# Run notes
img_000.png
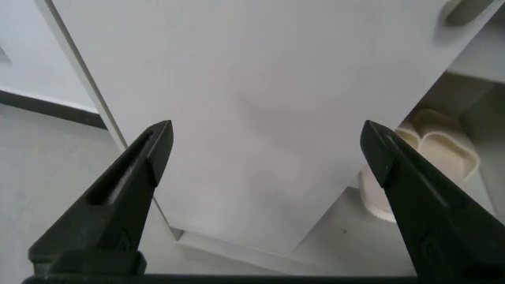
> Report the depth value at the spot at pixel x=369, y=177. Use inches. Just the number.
14.8
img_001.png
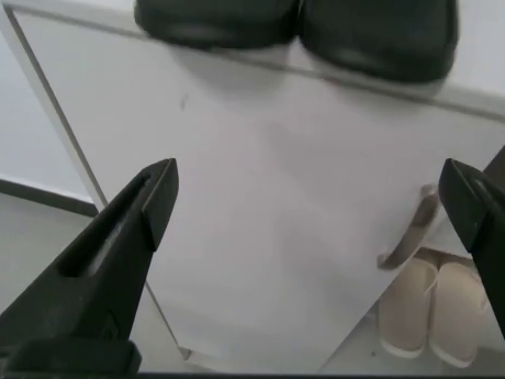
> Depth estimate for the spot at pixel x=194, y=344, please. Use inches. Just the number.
26.6
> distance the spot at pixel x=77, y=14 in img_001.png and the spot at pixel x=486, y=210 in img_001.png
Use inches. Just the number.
8.3
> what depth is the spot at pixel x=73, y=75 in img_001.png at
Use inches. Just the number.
9.4
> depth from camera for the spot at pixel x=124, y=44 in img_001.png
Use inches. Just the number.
8.2
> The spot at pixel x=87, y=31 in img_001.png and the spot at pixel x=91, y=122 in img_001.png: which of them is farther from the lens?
spot at pixel x=91, y=122 in img_001.png
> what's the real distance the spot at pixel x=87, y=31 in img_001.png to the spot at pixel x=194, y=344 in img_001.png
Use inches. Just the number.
23.6
